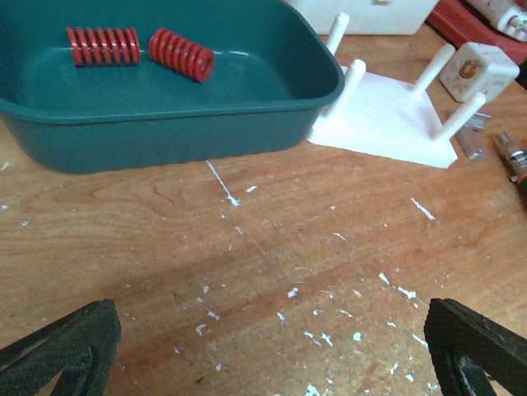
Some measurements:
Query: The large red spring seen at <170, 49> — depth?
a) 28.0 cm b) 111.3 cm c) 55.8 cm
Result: a) 28.0 cm
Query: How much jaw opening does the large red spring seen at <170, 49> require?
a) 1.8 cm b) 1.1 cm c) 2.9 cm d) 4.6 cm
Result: c) 2.9 cm
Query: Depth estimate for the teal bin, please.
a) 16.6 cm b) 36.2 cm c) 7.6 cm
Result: a) 16.6 cm
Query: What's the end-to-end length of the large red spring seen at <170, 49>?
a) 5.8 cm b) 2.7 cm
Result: a) 5.8 cm
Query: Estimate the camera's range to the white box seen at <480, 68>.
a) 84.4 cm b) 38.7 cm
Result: b) 38.7 cm
